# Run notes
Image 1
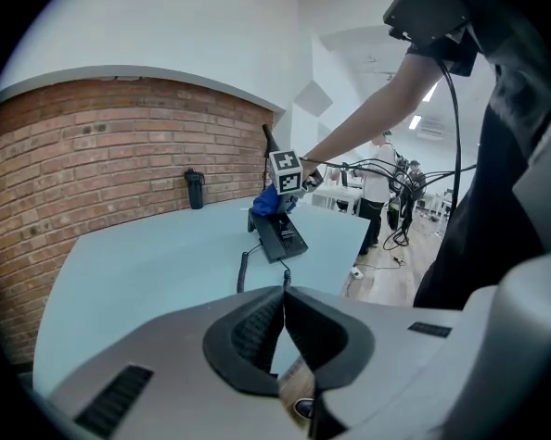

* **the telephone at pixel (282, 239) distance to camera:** 386 mm
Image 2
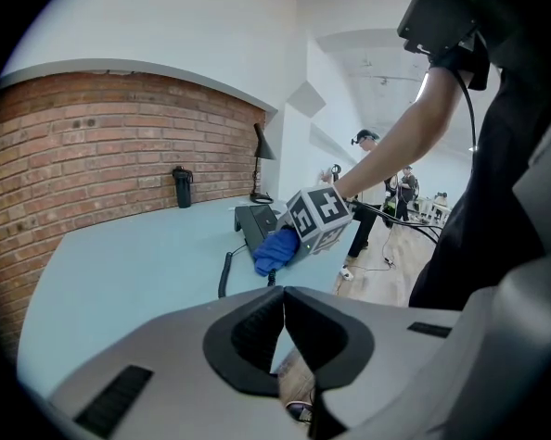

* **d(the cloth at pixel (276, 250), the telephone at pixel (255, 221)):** 158 mm
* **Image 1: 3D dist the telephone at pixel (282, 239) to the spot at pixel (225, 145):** 716 mm
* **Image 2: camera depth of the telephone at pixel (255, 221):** 408 mm
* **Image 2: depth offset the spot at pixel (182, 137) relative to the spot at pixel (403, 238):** -1649 mm
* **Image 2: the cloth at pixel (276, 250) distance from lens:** 274 mm
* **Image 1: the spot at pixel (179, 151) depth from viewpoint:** 595 mm
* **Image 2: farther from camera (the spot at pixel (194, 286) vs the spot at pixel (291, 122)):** the spot at pixel (291, 122)
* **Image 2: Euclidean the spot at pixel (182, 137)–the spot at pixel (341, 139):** 2193 mm
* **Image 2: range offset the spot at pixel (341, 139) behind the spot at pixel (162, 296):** 1696 mm
